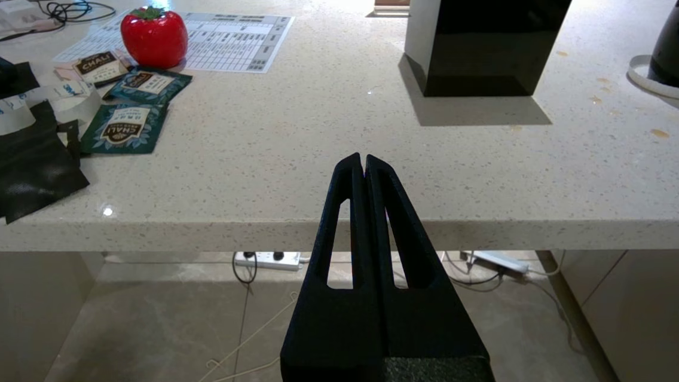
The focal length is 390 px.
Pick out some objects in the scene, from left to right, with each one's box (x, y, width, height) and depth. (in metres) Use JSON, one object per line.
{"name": "green tea bag packet", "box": [81, 104, 86, 50], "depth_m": 0.393}
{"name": "brown sign", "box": [102, 123, 41, 22], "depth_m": 0.389}
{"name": "green tea bag packet", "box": [103, 67, 89, 38], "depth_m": 0.456}
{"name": "red tomato", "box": [121, 7, 67, 62], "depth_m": 0.474}
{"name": "brown sign", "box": [123, 72, 30, 16], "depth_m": 0.462}
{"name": "white power strip", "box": [234, 252, 67, 19], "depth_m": 1.305}
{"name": "white power strip", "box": [472, 251, 58, 23], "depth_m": 1.316}

